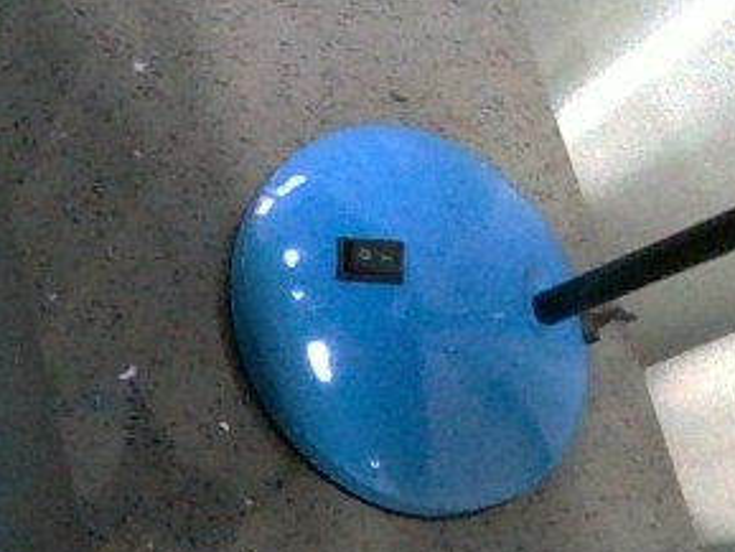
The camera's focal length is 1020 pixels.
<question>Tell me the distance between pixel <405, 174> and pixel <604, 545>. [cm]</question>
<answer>about 15.2 cm</answer>
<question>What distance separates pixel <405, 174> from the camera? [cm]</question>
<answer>about 36.1 cm</answer>
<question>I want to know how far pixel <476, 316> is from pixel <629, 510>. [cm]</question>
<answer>about 10.4 cm</answer>
